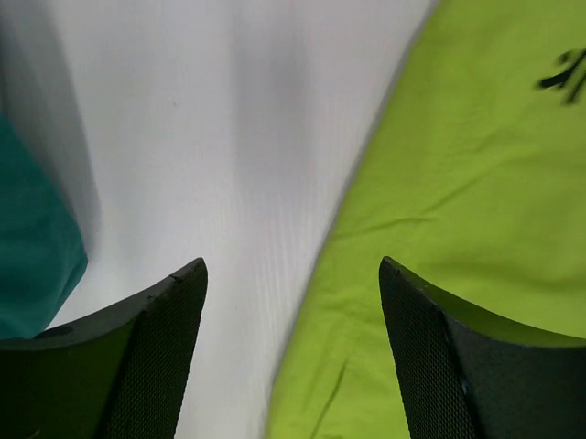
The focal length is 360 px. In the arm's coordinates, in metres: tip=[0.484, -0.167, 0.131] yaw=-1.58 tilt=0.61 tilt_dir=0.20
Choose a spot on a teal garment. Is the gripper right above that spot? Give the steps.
Teal garment: at (43, 260)
Going straight down, the gripper lands at: (319, 197)
Error right in the picture: about -0.194 m
Error up in the picture: about -0.037 m
Picture right, in the arm's axes = (cos(yaw), sin(yaw)) = (cos(-1.58), sin(-1.58)) = (-0.009, -1.000)
Picture up, in the arm's axes = (-sin(yaw), cos(yaw)) = (1.000, -0.009)
Move = error right * picture right + error up * picture up = -0.194 * (-0.009, -1.000) + (-0.037) * (1.000, -0.009) = (-0.035, 0.194) m
Goal = tip + move = (0.484, -0.167) + (-0.035, 0.194) = (0.449, 0.027) m
Distance to move = sqrt((-0.035)^2 + 0.194^2) = 0.197 m
Lined up (within 0.02 m)? 0.197 >= 0.02, so no
